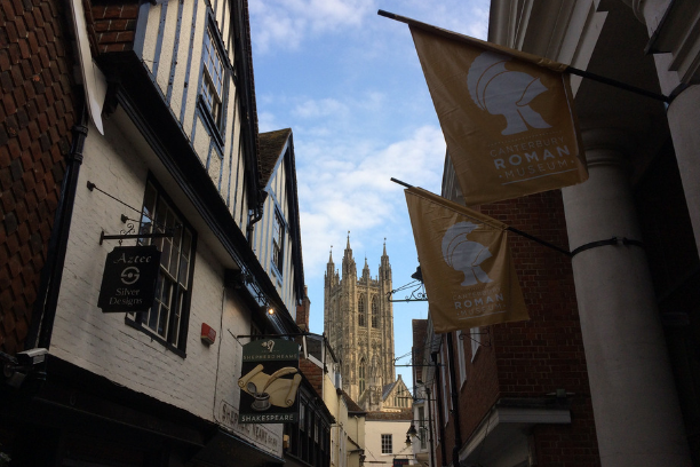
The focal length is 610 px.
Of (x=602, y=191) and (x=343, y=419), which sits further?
(x=343, y=419)

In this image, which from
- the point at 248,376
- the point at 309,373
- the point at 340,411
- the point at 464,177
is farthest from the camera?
the point at 340,411

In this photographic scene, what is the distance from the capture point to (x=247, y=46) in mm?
12172

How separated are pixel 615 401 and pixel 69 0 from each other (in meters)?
6.51

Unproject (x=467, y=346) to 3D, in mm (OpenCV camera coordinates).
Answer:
(2291, 2201, 11898)

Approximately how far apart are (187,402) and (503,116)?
20.8ft

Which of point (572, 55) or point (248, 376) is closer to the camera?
point (572, 55)

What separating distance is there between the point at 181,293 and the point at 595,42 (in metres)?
6.47

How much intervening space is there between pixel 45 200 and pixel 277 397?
5.96 m

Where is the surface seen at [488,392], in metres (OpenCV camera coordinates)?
(2.06, 2.35, 9.02)

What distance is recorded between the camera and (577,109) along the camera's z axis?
6316 millimetres

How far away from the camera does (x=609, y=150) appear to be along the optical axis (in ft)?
21.0

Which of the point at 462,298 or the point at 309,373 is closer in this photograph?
the point at 462,298

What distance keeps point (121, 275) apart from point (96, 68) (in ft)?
7.55

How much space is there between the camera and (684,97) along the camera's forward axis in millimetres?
4039

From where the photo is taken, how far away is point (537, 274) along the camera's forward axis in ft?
28.0

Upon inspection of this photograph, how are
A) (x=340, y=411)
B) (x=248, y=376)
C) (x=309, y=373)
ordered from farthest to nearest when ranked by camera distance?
(x=340, y=411) > (x=309, y=373) > (x=248, y=376)

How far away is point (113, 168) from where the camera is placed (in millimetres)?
7008

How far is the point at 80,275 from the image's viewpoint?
6219 millimetres

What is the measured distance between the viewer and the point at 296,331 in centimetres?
1622

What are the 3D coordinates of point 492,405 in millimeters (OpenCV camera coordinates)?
(1964, 2374, 8398)

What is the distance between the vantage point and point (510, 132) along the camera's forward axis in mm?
4828

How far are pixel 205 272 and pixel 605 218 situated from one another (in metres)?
6.36
